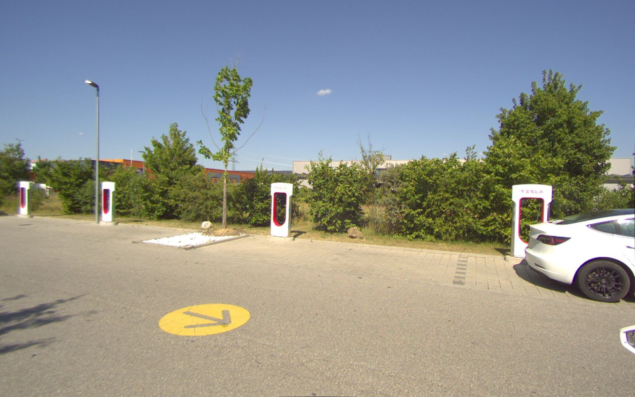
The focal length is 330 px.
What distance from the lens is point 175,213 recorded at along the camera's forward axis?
17664mm

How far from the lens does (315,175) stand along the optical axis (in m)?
13.1

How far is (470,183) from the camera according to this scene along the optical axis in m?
10.6

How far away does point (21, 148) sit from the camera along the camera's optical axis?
32813mm

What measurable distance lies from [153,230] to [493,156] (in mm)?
11966

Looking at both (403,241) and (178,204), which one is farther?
(178,204)

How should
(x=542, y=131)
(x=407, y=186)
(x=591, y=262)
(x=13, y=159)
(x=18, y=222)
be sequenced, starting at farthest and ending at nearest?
(x=13, y=159) > (x=18, y=222) > (x=542, y=131) > (x=407, y=186) > (x=591, y=262)

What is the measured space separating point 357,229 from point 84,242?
8069 millimetres

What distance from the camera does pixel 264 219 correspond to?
45.0 feet

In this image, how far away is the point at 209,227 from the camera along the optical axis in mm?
12248

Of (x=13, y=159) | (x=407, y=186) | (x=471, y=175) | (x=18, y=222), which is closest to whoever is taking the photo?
(x=471, y=175)

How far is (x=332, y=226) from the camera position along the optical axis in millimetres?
12533

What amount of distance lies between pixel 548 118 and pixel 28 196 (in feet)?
93.3

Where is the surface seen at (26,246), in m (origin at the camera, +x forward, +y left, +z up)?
(8.28, 7.45, -1.12)

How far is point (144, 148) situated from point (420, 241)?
18647mm

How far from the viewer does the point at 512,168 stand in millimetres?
9598

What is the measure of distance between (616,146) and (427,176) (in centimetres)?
644

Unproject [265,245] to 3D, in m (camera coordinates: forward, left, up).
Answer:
(9.30, 1.56, -1.24)

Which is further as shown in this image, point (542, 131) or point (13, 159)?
point (13, 159)

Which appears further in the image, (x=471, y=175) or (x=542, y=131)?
(x=542, y=131)

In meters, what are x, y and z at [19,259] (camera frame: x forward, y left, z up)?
(6.68, 6.17, -1.15)

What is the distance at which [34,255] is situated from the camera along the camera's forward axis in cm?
716

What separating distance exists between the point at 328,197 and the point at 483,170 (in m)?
5.41
